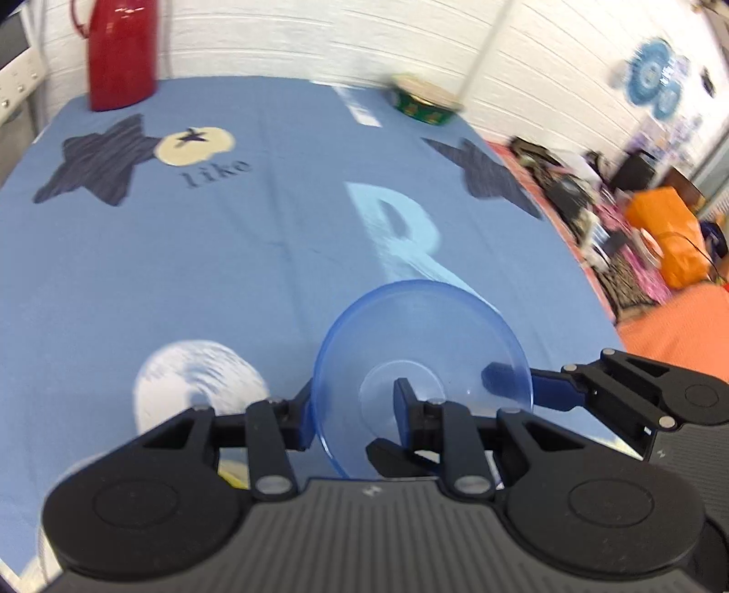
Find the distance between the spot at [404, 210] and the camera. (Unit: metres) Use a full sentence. The camera is separated from the spot at [404, 210] by 0.406 m.
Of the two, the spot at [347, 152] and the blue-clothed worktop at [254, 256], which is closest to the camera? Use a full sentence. Depth-wise, of the spot at [347, 152] and the blue-clothed worktop at [254, 256], the nearer is the blue-clothed worktop at [254, 256].
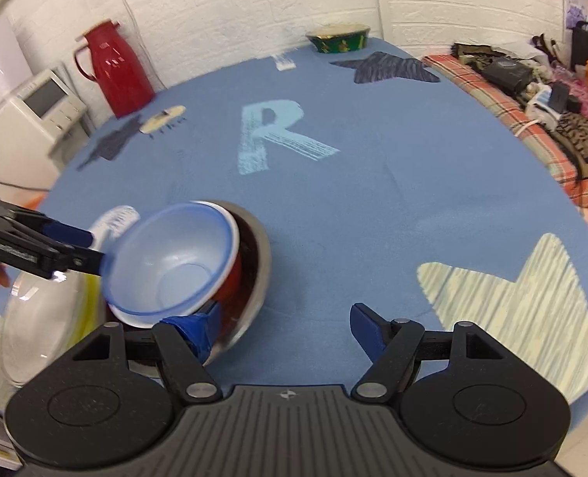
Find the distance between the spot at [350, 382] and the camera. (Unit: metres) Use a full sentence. The camera is separated from the spot at [350, 382] by 0.164 m.
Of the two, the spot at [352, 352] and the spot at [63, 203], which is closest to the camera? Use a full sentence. Depth-wise, of the spot at [352, 352] and the spot at [63, 203], the nearer is the spot at [352, 352].
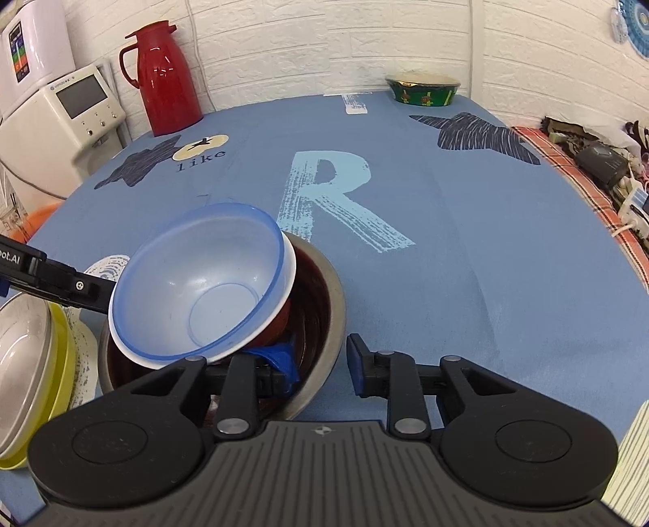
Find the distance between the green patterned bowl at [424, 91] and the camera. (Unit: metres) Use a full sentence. The camera is separated from the green patterned bowl at [424, 91] by 0.502 m.
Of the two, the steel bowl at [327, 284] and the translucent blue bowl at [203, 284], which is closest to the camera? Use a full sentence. Depth-wise, of the steel bowl at [327, 284] and the translucent blue bowl at [203, 284], the nearer is the steel bowl.
